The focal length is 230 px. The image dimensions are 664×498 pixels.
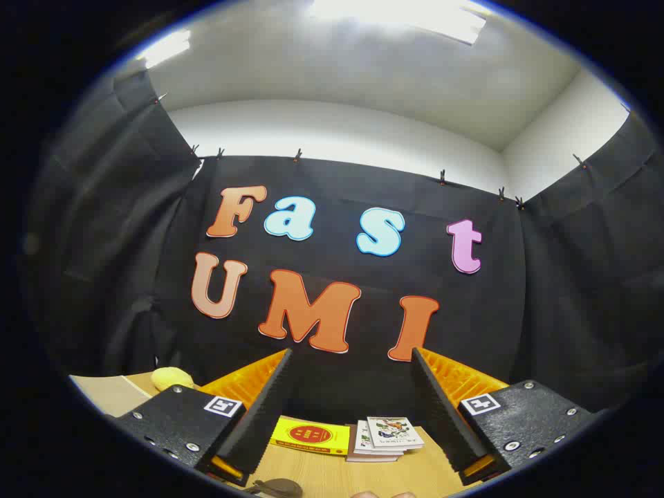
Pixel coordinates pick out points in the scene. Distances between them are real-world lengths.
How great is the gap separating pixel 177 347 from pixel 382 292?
1080 millimetres

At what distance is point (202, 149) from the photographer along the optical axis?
5.063 ft

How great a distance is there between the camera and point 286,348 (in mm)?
808

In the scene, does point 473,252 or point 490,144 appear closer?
point 473,252

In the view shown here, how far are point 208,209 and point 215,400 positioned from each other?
4.493 feet

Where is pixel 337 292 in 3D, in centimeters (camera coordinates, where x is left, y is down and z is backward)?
(-1.9, 19.6, -88.6)

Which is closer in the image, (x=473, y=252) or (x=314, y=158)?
(x=473, y=252)

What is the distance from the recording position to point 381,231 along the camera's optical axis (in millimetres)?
1002

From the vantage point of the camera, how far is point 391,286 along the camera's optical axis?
88.7 centimetres

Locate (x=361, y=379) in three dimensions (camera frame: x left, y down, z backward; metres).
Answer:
(-0.099, 0.570, -0.727)

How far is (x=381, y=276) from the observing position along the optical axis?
35.79 inches

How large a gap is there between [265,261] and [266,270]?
0.049m

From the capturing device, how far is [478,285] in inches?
33.88

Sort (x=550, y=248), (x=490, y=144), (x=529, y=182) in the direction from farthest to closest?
(x=490, y=144) > (x=529, y=182) > (x=550, y=248)

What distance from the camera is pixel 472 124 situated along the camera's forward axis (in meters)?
1.540

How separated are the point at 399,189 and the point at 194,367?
58.29 inches

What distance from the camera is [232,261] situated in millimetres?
1006
